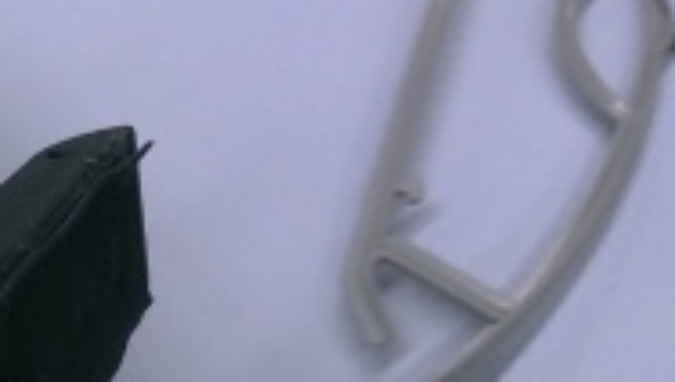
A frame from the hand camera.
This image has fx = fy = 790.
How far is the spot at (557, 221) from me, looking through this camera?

It's about 28.7 centimeters away.

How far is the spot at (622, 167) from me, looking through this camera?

It's about 29.1 centimeters away.

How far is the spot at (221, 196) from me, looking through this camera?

It's about 30.7 centimeters away.

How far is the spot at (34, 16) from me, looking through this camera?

It's about 38.3 centimeters away.

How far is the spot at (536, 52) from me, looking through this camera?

It's about 34.0 centimeters away.

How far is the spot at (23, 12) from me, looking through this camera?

It's about 38.7 centimeters away.

